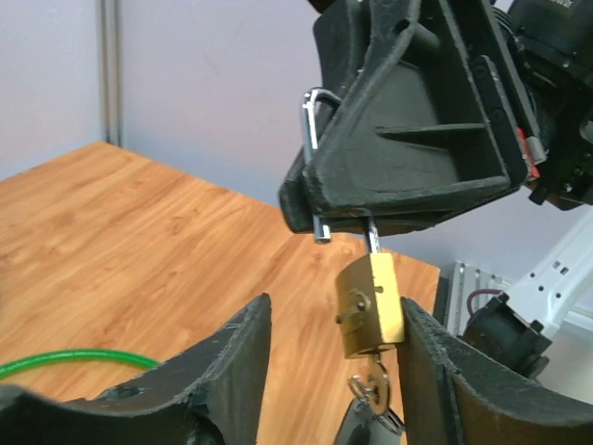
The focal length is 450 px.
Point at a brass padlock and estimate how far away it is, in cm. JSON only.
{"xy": [368, 295], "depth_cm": 12.2}
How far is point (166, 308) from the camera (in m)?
0.575
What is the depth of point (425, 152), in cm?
15.0
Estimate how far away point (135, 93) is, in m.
0.853
